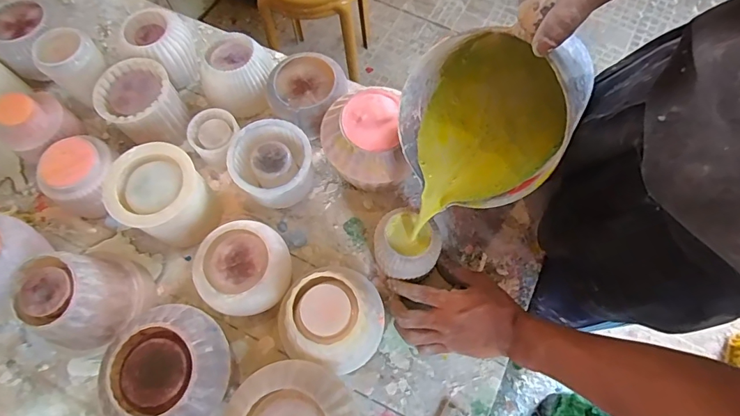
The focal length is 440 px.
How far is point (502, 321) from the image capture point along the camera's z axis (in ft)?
1.54

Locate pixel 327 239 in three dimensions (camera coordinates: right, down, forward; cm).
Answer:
(-5.4, 4.1, 56.3)

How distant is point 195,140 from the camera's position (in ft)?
1.89

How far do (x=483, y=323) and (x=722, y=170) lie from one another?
0.871ft

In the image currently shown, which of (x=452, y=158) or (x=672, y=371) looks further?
(x=452, y=158)

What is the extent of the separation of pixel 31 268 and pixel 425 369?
16.94 inches

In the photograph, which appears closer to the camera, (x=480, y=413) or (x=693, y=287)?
(x=693, y=287)

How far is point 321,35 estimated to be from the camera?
1.56 meters

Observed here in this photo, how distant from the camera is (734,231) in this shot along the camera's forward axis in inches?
9.53

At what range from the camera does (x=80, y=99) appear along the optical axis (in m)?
0.62

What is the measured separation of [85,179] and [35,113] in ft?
0.41

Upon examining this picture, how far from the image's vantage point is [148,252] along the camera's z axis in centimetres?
56.1

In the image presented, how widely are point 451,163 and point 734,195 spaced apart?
234 millimetres

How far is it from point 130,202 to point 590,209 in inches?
18.68

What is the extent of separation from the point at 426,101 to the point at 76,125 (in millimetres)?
479

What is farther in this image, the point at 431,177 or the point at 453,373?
the point at 453,373

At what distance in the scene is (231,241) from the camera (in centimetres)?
48.6

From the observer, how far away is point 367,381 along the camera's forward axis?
50.5 centimetres

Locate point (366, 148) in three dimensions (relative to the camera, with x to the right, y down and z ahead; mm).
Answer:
(-4, -67, 492)

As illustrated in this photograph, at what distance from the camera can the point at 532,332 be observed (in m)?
0.45

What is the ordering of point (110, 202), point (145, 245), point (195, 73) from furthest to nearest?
point (195, 73)
point (145, 245)
point (110, 202)

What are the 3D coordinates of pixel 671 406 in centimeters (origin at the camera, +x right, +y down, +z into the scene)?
(22.0, 14.5, 32.1)

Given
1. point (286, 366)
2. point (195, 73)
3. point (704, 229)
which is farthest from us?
point (195, 73)
